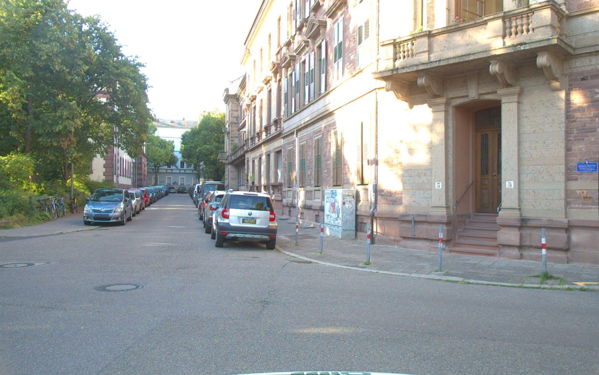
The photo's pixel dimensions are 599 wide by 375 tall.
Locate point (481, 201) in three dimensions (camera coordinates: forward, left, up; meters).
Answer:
(14.67, -5.16, -0.46)

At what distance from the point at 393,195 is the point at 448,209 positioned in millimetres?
1923

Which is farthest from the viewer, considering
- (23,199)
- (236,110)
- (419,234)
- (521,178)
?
(236,110)

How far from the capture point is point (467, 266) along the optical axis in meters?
11.4

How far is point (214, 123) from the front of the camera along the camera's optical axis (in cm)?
7490

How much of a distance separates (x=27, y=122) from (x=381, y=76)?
20.6 metres

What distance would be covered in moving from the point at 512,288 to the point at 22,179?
24272 millimetres

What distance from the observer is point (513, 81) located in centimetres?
1241

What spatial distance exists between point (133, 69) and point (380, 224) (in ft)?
71.7

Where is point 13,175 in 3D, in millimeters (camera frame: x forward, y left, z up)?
(25398, 14646, 448)

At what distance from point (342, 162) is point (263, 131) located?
59.2ft

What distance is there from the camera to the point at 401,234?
1469cm

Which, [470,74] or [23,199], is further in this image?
[23,199]

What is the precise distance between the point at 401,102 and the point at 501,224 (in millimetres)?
4553

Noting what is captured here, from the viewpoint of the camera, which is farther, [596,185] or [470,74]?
[470,74]

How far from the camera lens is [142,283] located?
8.57 metres

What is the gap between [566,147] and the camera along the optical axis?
38.5 feet

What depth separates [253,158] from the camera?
41.0 metres

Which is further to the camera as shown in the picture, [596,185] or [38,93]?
[38,93]

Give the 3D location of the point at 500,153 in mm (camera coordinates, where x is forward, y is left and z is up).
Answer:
(14250, -5552, 826)

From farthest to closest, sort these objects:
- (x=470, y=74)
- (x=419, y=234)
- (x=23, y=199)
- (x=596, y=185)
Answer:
1. (x=23, y=199)
2. (x=419, y=234)
3. (x=470, y=74)
4. (x=596, y=185)

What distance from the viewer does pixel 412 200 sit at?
14525mm

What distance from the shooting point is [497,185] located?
47.2ft
